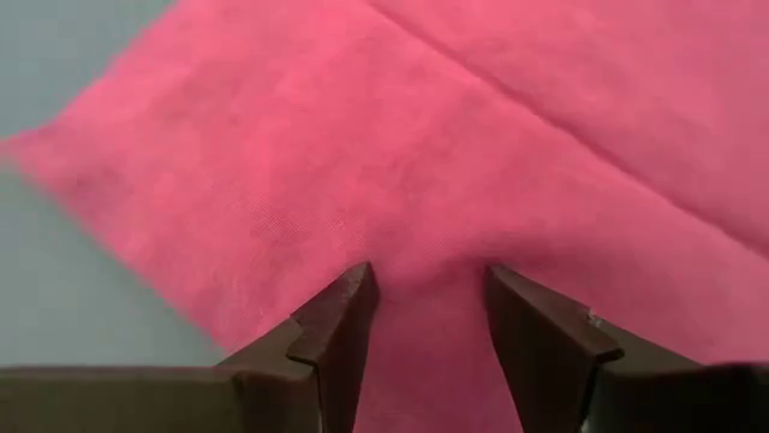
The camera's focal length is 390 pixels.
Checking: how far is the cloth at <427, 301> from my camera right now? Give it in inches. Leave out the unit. 4
